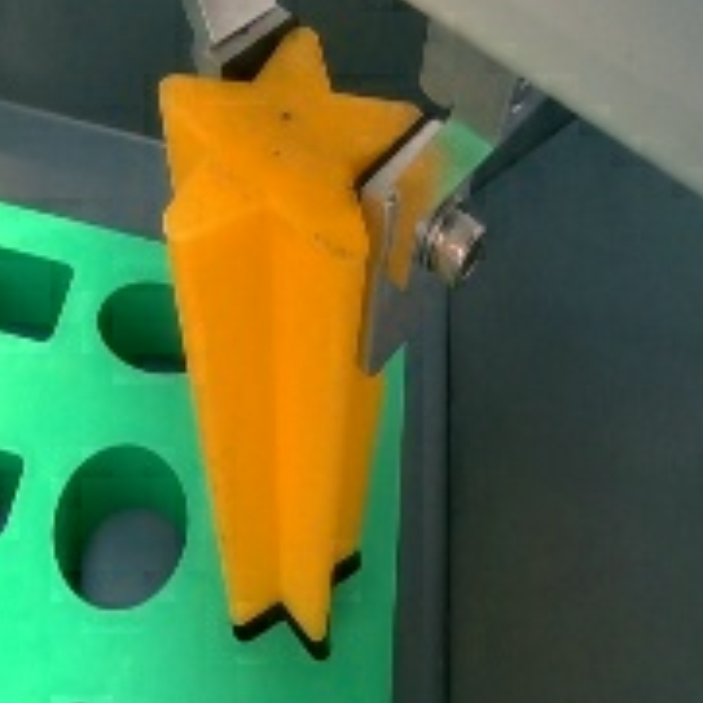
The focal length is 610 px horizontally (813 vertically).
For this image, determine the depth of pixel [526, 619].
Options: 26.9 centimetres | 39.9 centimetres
26.9 centimetres
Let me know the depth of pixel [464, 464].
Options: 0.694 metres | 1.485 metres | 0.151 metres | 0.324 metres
0.324 metres
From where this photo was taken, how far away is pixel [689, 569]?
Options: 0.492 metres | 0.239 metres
0.239 metres
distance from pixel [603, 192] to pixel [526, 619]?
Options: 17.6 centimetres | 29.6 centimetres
17.6 centimetres
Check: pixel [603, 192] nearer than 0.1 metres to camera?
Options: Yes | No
No
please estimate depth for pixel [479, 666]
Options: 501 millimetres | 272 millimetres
272 millimetres
